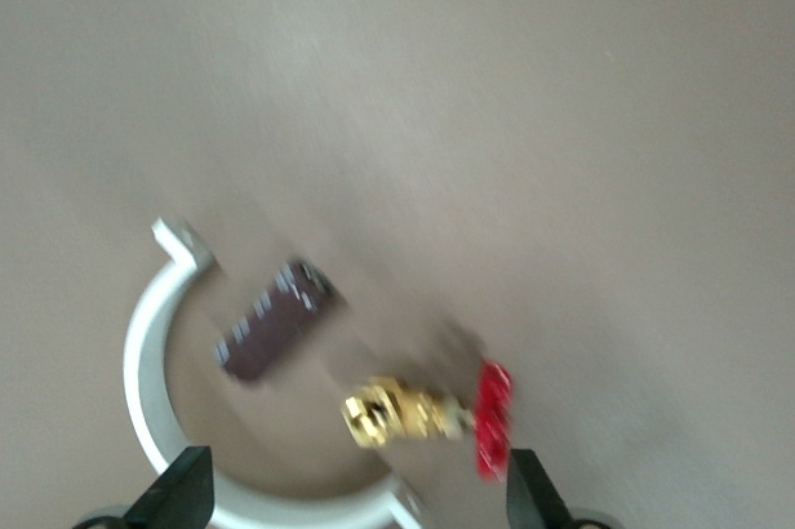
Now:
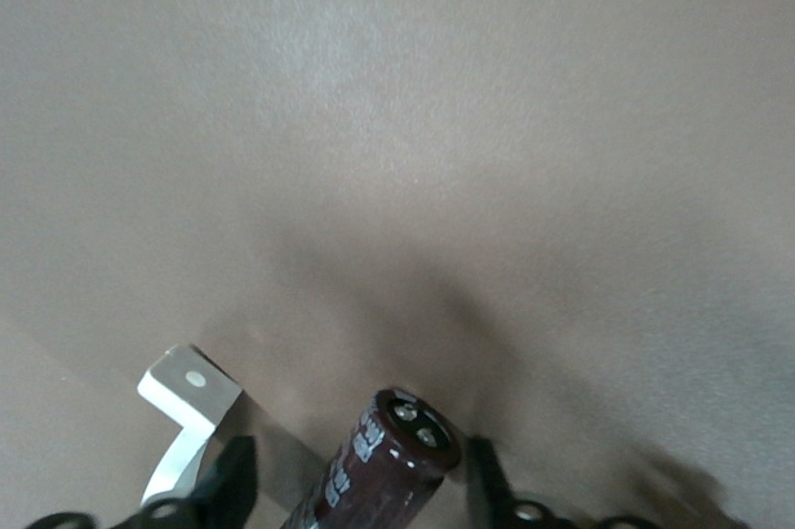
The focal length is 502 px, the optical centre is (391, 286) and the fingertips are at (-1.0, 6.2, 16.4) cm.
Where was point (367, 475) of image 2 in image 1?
[281, 300]
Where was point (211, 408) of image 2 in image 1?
[193, 253]
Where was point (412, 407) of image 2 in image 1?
[313, 272]
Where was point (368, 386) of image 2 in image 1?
[290, 254]
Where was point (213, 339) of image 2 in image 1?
[198, 217]
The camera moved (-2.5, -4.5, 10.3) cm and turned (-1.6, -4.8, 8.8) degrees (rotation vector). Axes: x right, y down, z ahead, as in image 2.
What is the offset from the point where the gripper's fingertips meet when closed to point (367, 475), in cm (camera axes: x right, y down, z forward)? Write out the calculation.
In image 1: (281, 300)
Lens distortion: small
With the camera's turn undone = (281, 300) rotated by (1.6, 4.8, -8.8) degrees = (327, 299)
Shift in y = 299 − 475 = -176 px
Pixels from centre = 299 − 286 = 13 px
Depth = (focal length × move down − pixels from centre × move ahead) / shift = (502 × (-4.5) − 13 × 10.3) / (-176) = (-2259 − 133.9) / (-176) = -2392.9 / (-176) = 13.6 cm
Right of the camera = (x − centre x) × depth / focal length = (367 − 391) × 13.6 / 502 = -0.7 cm
Down from the camera = (y − centre y) × depth / focal length = (475 − 286) × 13.6 / 502 = 5.1 cm
From the fingertips = (right, down, depth) − fingertips = (-0.7, 5.1, 13.6) − (-1.0, 6.2, 16.4) = (0.3, -1.1, -2.8) cm
Between the fingers? maybe
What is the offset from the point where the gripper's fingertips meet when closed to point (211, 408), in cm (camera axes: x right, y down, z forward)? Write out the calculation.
In image 1: (193, 253)
Lens distortion: small
With the camera's turn undone = (193, 253) rotated by (1.6, 4.8, -8.8) degrees = (236, 267)
Shift in y = 267 − 408 = -141 px
Pixels from centre = 267 − 286 = -19 px
Depth = (focal length × move down − pixels from centre × move ahead) / shift = (502 × (-4.5) − (-19) × 10.3) / (-141) = (-2259 − (-195.7)) / (-141) = -2063.3 / (-141) = 14.6 cm
Right of the camera = (x − centre x) × depth / focal length = (211 − 391) × 14.6 / 502 = -5.2 cm
Down from the camera = (y − centre y) × depth / focal length = (408 − 286) × 14.6 / 502 = 3.5 cm
From the fingertips = (right, down, depth) − fingertips = (-5.2, 3.5, 14.6) − (-1.0, 6.2, 16.4) = (-4.2, -2.7, -1.8) cm
Between the fingers? no
